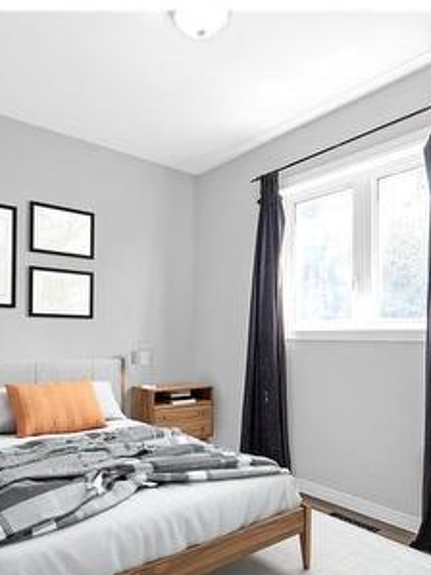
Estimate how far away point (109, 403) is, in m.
3.414
